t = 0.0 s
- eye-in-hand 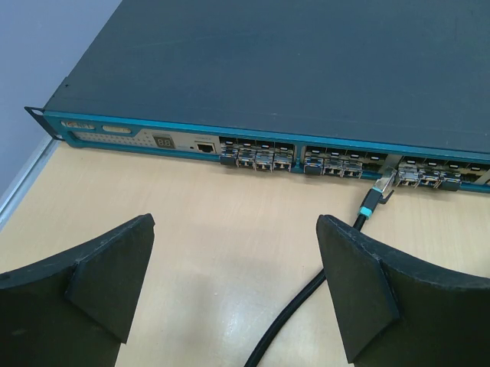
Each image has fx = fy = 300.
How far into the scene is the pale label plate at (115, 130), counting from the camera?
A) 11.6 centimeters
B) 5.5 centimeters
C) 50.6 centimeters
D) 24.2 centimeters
D
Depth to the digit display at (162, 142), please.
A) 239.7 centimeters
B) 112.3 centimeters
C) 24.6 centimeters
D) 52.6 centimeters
C
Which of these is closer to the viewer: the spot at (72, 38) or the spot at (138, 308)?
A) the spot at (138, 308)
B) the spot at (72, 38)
A
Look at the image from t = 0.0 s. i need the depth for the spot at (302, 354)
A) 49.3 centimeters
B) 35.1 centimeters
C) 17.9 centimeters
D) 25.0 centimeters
C
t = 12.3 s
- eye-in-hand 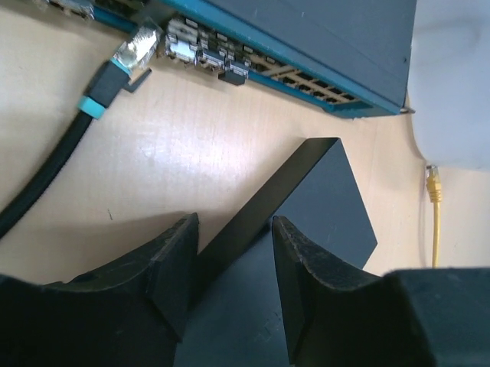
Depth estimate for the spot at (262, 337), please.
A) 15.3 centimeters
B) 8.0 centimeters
A
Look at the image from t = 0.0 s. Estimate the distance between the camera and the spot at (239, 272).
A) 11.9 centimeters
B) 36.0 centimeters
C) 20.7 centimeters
C
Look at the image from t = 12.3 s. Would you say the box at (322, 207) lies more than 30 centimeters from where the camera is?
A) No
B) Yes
A
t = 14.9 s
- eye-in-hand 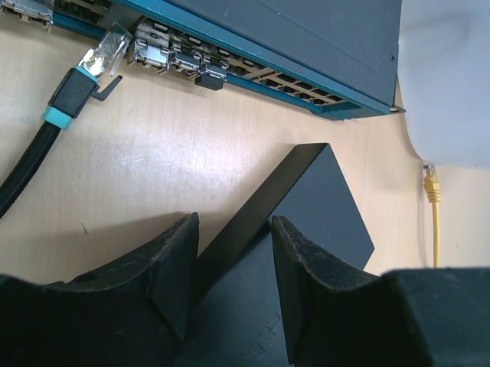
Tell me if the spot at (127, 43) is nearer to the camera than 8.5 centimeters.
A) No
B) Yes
A
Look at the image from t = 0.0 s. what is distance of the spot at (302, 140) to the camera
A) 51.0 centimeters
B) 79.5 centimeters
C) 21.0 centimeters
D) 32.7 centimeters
C
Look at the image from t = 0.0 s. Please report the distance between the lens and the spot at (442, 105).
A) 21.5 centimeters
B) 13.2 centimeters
A
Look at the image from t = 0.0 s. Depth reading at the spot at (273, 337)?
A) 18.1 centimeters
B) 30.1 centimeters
A
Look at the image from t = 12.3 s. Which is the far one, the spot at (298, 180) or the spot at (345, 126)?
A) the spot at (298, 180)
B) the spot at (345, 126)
B
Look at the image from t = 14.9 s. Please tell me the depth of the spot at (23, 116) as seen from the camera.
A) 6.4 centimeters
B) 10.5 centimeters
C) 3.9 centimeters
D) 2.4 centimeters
B
